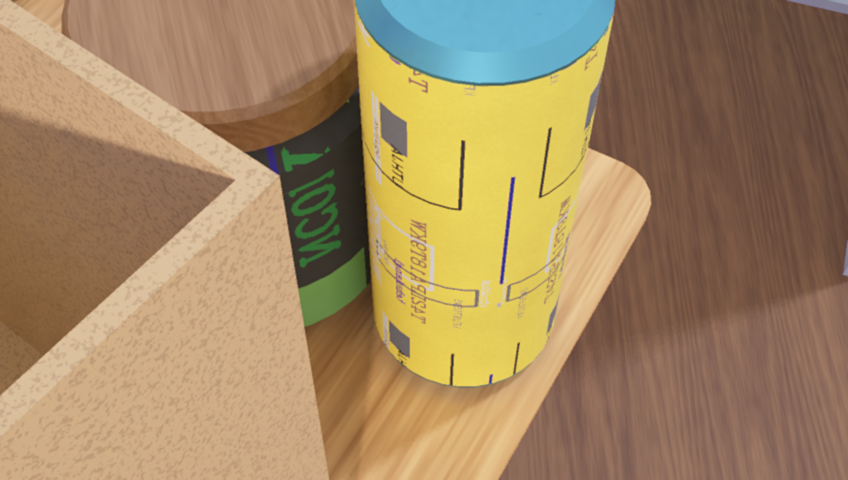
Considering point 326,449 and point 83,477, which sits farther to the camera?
point 326,449

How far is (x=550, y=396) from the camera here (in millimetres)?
1153

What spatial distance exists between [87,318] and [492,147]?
0.11 m

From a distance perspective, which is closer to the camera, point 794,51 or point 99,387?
point 99,387

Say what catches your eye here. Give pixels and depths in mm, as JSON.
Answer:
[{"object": "can", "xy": [474, 172], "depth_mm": 240}]

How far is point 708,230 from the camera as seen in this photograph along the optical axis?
4.163 feet

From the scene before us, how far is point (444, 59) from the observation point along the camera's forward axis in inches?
8.57

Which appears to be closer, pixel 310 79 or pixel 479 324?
pixel 310 79

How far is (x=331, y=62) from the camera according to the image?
264 millimetres

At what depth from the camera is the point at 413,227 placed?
264 mm

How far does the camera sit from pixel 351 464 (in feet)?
1.02

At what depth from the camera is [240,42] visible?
26.7 cm

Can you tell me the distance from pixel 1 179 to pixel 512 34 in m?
0.10

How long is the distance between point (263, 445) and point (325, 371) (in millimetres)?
128

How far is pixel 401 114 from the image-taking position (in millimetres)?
234

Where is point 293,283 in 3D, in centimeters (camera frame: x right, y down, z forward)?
(-2.0, 0.7, 17.6)

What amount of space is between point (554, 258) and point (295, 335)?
112 millimetres

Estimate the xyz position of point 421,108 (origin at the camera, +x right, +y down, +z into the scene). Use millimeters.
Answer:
(-1, -26, 228)
